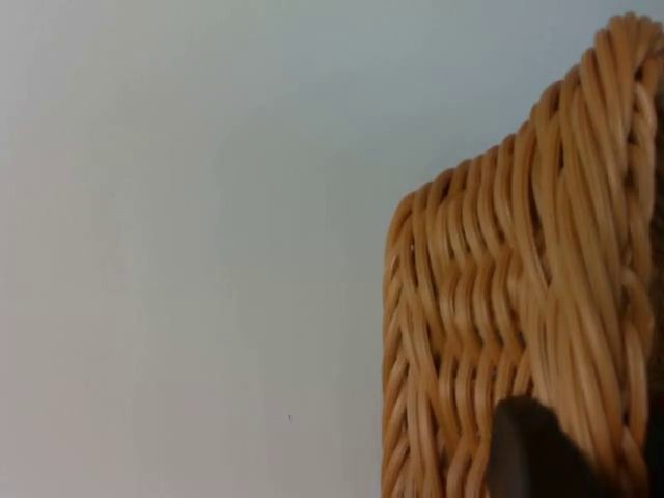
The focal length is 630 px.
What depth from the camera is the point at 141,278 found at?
0.258 metres

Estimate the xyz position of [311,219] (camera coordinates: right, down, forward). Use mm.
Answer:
(-11, -19, 302)

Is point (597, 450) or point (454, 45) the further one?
point (454, 45)

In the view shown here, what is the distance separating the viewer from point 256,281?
0.934ft

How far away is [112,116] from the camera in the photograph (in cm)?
25.8

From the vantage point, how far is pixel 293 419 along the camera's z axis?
28.8cm

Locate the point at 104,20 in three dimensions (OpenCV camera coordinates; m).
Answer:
(-0.094, -0.098, 0.261)

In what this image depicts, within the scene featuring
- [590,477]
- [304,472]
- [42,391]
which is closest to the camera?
[590,477]

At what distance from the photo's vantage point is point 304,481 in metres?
0.289

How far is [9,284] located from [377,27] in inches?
8.57

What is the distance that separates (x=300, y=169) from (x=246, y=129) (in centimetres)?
3.1

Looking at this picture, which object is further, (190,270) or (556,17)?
(556,17)

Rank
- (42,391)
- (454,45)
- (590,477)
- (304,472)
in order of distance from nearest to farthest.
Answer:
(590,477)
(42,391)
(304,472)
(454,45)

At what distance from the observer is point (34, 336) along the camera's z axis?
0.774 ft

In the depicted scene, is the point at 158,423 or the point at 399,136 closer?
the point at 158,423

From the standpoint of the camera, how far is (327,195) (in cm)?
30.7

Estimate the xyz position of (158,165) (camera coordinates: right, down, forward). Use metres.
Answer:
(-0.074, -0.039, 0.265)

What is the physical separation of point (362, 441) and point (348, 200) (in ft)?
0.381

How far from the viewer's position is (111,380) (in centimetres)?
24.9

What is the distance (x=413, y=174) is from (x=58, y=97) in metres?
0.173

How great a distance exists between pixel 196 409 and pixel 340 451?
0.074 m

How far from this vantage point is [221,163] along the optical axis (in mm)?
280
